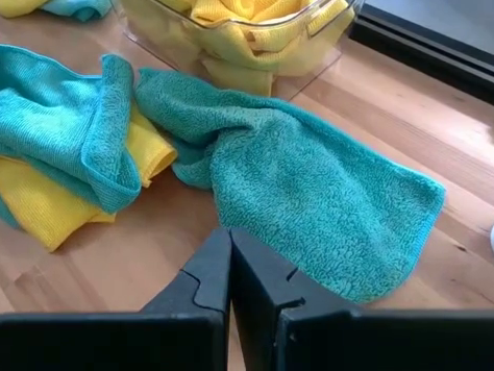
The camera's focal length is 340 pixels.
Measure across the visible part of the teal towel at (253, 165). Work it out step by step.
Actual size ≈ 25.6 cm
Opposite edges: (136, 101), (418, 255)
Size in pixels = √((418 − 136)² + (255 − 101)²) = 321 px
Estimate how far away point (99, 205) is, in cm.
25.9
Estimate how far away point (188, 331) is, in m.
0.035
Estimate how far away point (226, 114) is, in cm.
24.7
